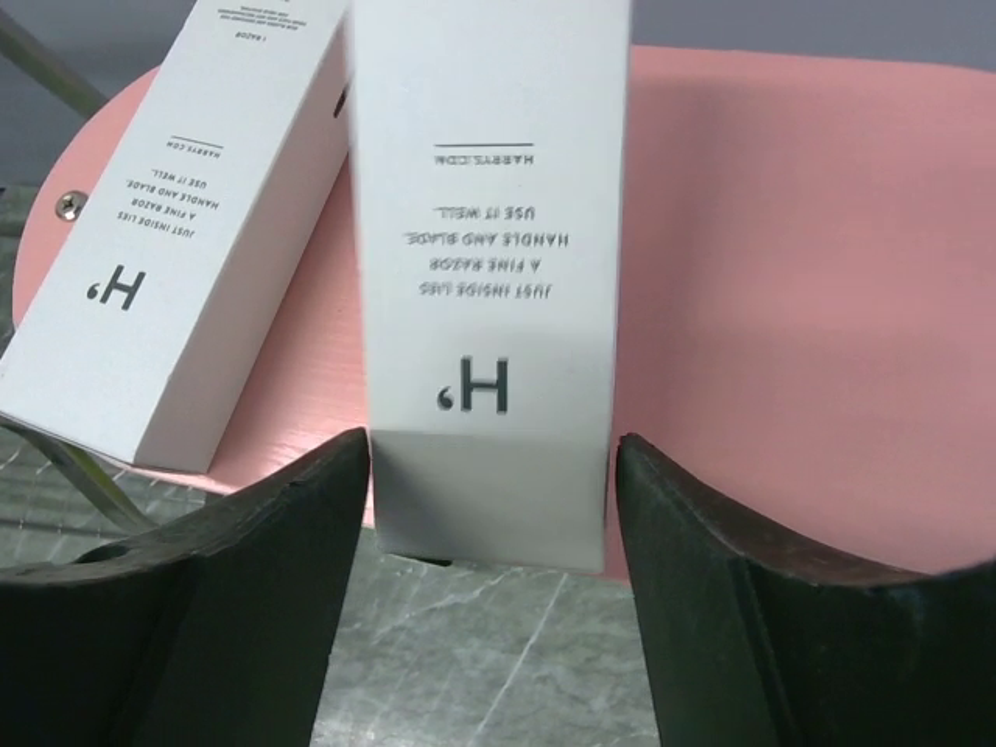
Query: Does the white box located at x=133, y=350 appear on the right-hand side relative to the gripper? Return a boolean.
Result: false
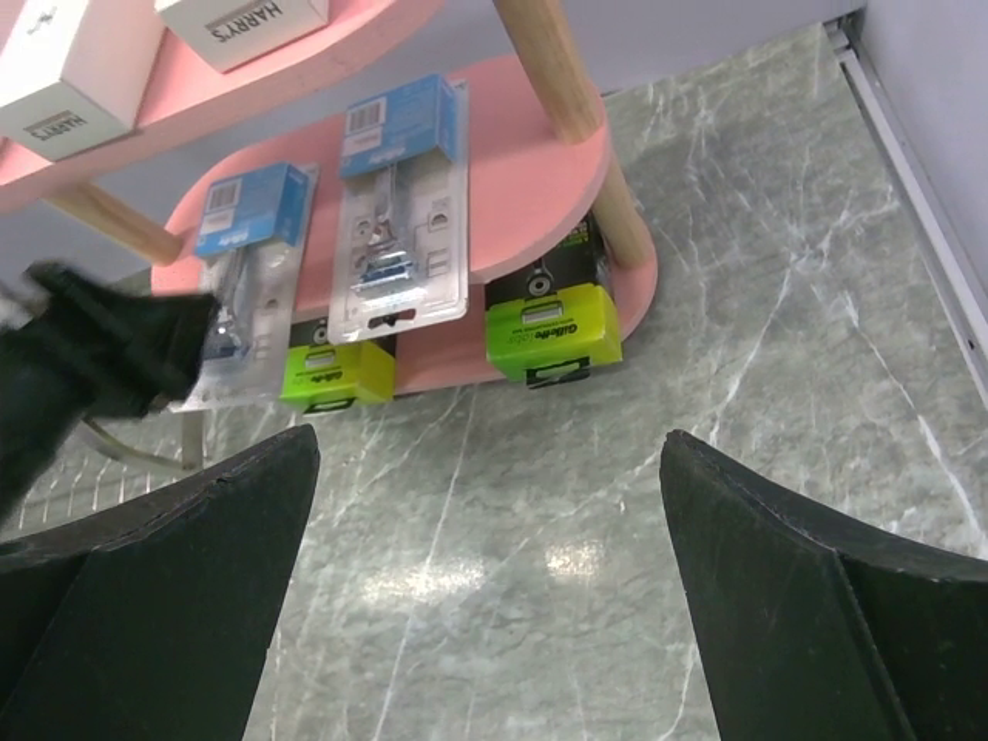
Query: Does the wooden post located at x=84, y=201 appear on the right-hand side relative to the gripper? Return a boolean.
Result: false
